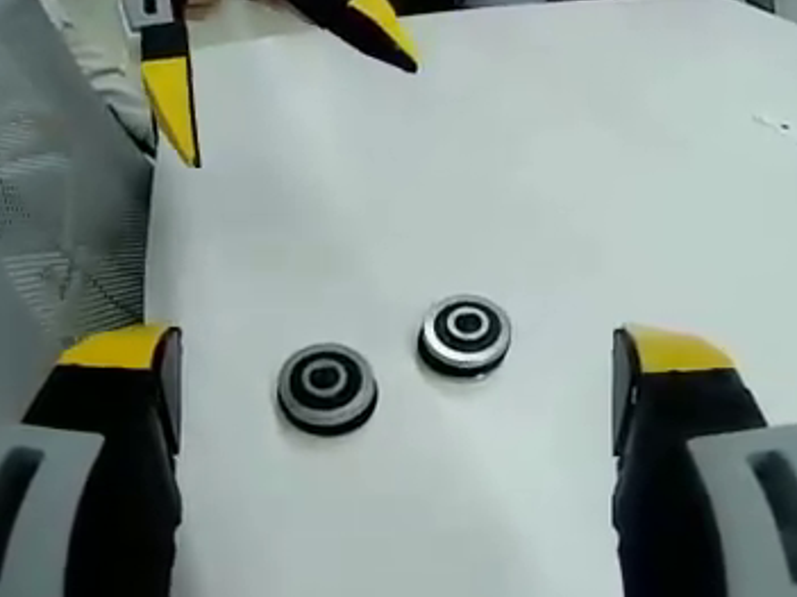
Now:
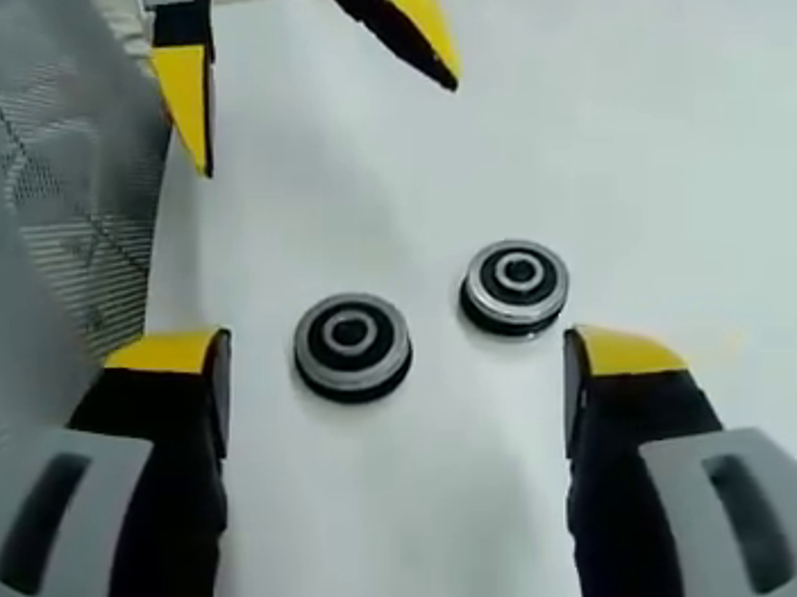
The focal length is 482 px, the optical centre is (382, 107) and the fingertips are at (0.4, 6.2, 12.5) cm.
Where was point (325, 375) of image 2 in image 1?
[304, 413]
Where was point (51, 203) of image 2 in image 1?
[29, 233]
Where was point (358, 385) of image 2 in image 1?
[332, 421]
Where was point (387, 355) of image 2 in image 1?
[356, 396]
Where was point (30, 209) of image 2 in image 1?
[10, 240]
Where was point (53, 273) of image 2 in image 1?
[32, 299]
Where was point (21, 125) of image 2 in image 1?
[4, 164]
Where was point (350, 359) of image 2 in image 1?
[325, 400]
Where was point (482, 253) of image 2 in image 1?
[436, 306]
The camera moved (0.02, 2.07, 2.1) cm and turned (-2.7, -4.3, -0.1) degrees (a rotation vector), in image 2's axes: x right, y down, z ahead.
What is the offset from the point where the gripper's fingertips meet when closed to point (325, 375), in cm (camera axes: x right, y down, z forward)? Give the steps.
In image 1: (304, 413)
Lens distortion: too large to triangulate
Depth by eye: about 14.6 cm
Right of the camera: about -2.0 cm
Down from the camera: about 9.2 cm
From the fingertips = (right, down, depth) - fingertips = (-2.0, 9.2, 14.6) - (0.4, 6.2, 12.5) = (-2.4, 3.0, 2.1) cm
Between the fingers? no
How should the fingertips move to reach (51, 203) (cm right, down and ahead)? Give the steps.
In image 1: (29, 233)
Lens distortion: too large to triangulate
Depth by eye: about 20.5 cm
Right of the camera: about -17.4 cm
Down from the camera: about 5.0 cm
From the fingertips = (right, down, depth) - fingertips = (-17.4, 5.0, 20.5) - (0.4, 6.2, 12.5) = (-17.8, -1.2, 8.0) cm
Between the fingers? no
